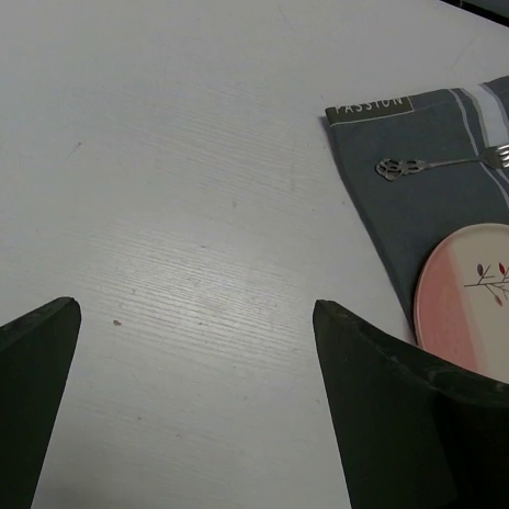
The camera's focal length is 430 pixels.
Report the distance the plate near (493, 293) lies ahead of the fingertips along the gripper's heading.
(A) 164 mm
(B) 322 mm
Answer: A
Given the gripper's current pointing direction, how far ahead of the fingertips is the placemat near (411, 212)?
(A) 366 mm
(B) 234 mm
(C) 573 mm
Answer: B
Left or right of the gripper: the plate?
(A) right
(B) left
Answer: A
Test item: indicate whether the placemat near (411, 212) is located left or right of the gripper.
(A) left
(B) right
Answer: B
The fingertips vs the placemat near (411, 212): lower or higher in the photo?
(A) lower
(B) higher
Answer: A
